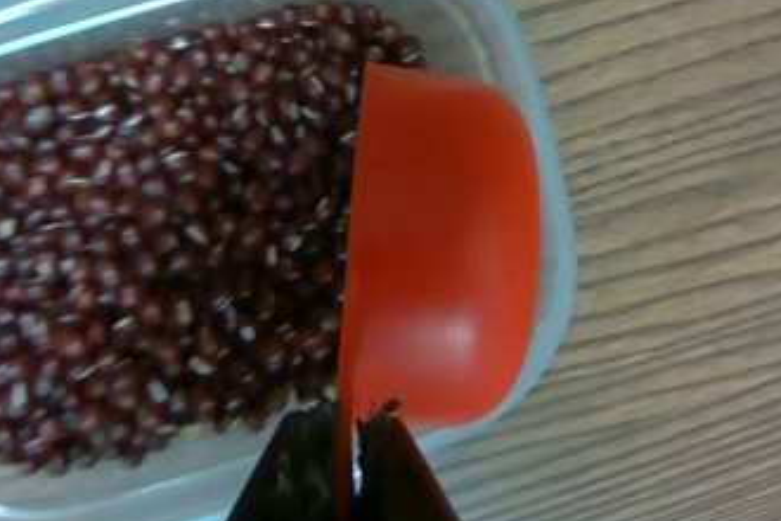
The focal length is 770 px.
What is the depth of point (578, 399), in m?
0.253
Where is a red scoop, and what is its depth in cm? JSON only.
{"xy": [441, 245], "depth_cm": 11.4}
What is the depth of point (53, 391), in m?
0.174
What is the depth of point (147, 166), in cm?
18.2
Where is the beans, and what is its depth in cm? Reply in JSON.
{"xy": [112, 278], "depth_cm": 17.8}
